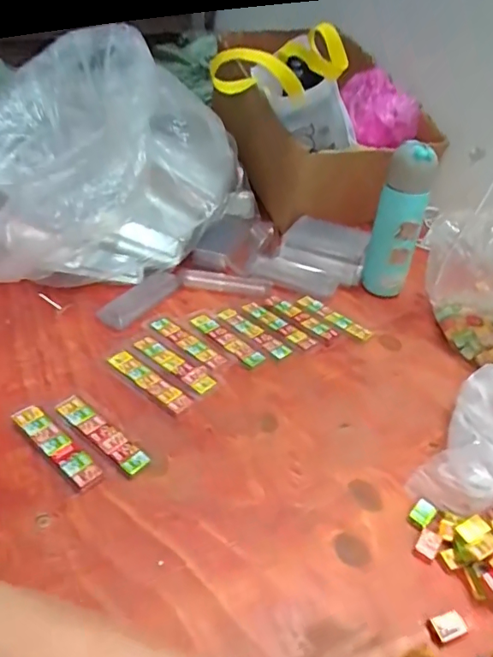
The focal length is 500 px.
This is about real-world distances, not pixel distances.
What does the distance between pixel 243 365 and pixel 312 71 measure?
464 millimetres

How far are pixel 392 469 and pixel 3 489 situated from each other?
1.203 ft

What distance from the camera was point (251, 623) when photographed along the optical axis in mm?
376

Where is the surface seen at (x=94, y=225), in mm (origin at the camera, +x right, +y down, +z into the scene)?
(-179, -122, 585)

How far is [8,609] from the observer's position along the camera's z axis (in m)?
0.280

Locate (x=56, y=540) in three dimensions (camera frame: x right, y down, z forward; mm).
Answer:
(-159, 177, 415)

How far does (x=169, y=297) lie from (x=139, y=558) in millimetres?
381

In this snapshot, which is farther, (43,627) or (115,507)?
(115,507)

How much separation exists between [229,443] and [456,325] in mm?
367

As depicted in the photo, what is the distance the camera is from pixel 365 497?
0.469m

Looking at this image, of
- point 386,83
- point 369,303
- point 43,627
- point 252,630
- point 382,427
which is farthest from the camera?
point 386,83

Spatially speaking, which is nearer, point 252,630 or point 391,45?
point 252,630

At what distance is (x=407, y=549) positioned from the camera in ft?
1.415

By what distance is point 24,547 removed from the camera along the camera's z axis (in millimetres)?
412

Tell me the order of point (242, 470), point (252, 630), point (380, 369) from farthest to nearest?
point (380, 369)
point (242, 470)
point (252, 630)

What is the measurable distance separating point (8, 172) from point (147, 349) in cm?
29.0

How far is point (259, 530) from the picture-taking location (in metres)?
0.438

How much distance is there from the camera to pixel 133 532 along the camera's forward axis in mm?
424

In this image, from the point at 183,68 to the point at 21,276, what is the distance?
3.144 feet

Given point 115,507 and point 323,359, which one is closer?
point 115,507

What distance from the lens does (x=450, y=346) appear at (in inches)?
26.16

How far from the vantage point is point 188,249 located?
751mm

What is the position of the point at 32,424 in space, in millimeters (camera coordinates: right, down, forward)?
(-213, 96, 496)
